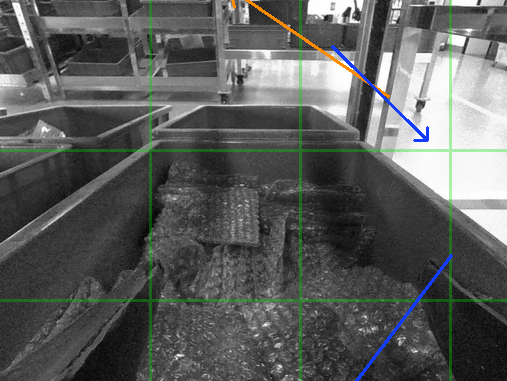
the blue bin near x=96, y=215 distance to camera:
12.1 inches
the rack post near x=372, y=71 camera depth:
28.5 inches
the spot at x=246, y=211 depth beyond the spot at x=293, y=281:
3.4 inches
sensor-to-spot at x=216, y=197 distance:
17.4 inches
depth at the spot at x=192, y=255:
12.8 inches
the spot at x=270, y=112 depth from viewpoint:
37.1 inches
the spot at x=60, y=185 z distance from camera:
18.7 inches
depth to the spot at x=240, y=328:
9.7 inches
